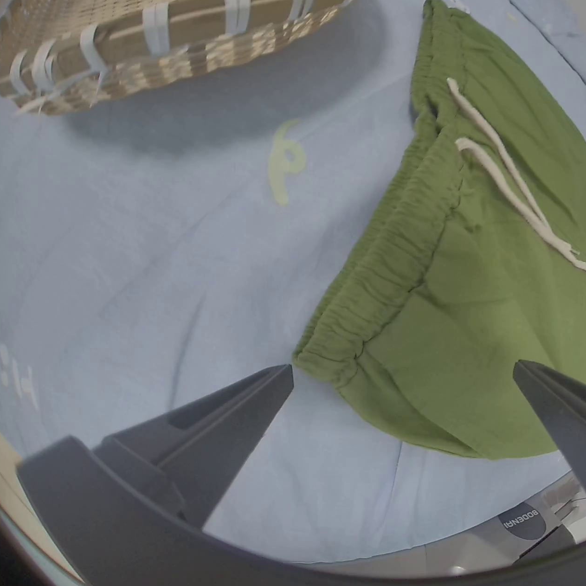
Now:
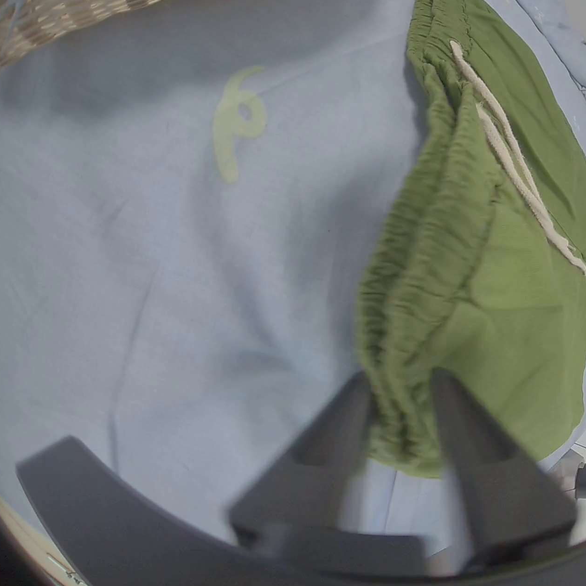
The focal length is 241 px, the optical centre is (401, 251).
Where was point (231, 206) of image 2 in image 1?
[283, 220]
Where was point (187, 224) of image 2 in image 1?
[252, 233]
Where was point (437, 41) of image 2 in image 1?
[436, 80]
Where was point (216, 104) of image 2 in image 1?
[268, 147]
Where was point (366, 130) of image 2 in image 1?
[380, 161]
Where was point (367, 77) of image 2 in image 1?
[380, 117]
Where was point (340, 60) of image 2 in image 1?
[358, 105]
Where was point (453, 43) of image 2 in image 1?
[450, 80]
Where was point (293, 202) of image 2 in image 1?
[327, 217]
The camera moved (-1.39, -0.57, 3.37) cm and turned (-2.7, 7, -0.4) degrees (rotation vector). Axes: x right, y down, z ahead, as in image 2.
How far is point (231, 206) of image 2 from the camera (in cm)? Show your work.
Match in image 1: (283, 220)
Lens distortion: too large to triangulate
Depth by eye ≈ 7.7 cm
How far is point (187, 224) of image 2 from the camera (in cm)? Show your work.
Match in image 1: (252, 233)
Lens distortion: too large to triangulate
Depth by eye ≈ 6.7 cm
